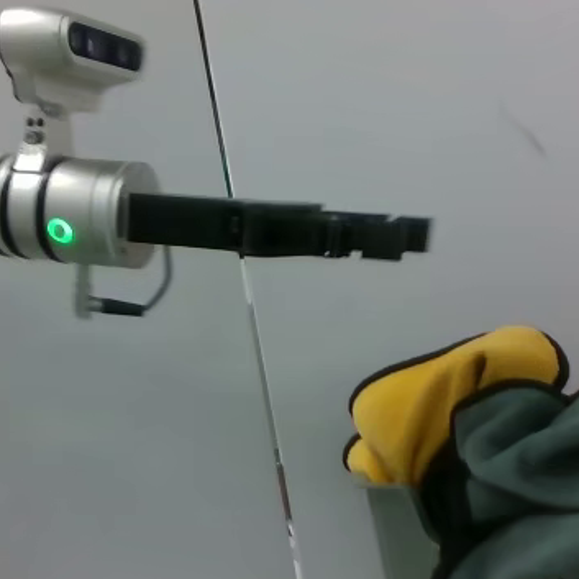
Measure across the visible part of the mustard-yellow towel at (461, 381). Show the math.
True span ≈ 14.4 cm
Opposite edges: (348, 467), (533, 328)
Span in the image = √((533 − 348)² + (467 − 328)²) = 231 px
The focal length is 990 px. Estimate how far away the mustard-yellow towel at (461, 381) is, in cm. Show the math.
Distance from the camera = focal length × true span / span in the image = 990 × 14.4 / 231 = 61.7 cm
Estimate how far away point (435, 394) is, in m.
0.569
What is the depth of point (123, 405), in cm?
75.6
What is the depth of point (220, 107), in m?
0.748
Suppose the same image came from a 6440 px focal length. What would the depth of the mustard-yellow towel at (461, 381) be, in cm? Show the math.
Distance from the camera = focal length × true span / span in the image = 6440 × 14.4 / 231 = 401.5 cm
